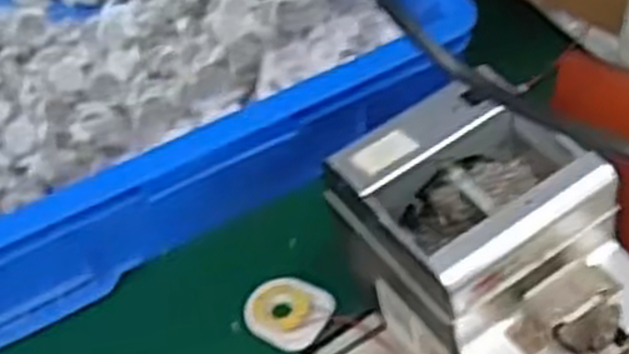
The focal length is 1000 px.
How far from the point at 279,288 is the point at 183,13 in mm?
279

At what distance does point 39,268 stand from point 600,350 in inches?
14.55

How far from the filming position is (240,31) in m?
0.825

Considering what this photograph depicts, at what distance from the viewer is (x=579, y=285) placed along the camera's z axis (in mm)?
561

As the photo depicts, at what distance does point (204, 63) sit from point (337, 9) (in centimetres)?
11.8

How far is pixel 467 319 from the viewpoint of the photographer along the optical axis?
558 mm

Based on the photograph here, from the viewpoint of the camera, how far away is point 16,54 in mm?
866

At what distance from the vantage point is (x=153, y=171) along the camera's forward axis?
2.210 ft

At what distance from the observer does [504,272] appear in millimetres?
558

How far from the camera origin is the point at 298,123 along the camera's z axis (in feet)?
2.249

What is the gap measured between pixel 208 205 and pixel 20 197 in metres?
0.142

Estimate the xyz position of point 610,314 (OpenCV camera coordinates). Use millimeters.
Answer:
(173, 81, 568)

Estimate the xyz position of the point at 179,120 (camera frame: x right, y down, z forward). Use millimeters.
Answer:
(-99, -42, 752)

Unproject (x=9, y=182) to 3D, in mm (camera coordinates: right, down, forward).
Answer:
(-226, 4, 774)

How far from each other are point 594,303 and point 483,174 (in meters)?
0.112

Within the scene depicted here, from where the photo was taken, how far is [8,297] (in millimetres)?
699

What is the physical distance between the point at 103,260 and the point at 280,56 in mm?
193

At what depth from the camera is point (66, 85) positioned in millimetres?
836
